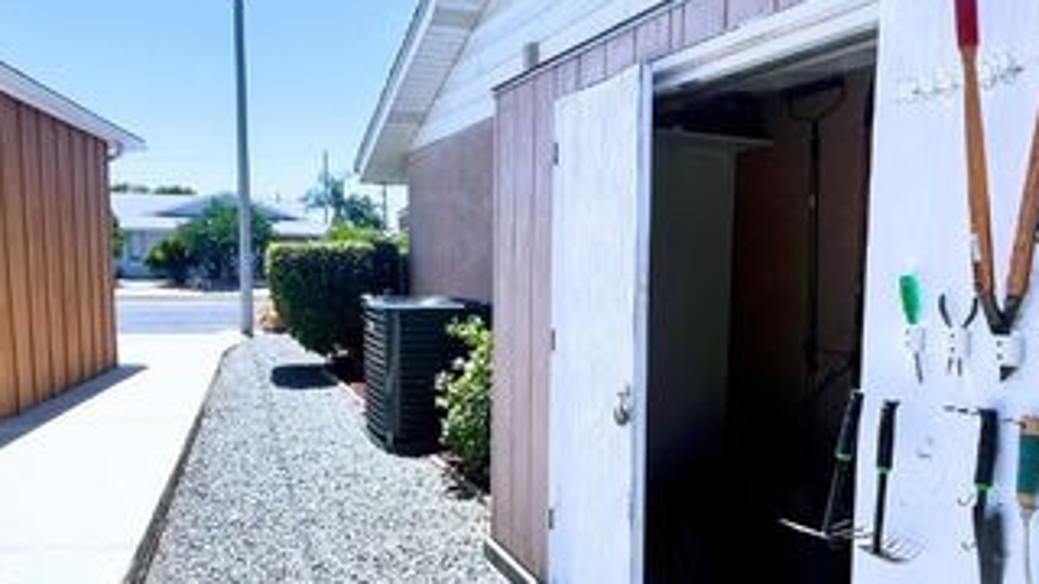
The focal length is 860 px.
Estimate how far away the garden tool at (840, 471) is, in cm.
216.2
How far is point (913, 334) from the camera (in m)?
1.90
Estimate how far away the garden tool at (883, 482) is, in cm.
198.0
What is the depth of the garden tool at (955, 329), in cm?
180.3
